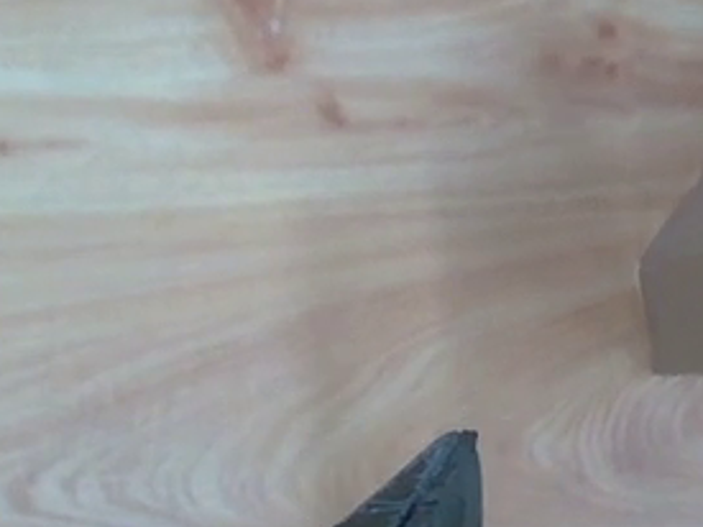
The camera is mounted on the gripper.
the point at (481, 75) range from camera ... 29.8 centimetres
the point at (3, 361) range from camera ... 27.9 centimetres
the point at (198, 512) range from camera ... 27.3 centimetres
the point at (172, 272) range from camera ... 28.4 centimetres
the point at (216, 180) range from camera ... 29.0 centimetres
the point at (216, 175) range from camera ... 29.0 centimetres
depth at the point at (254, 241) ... 28.7 centimetres
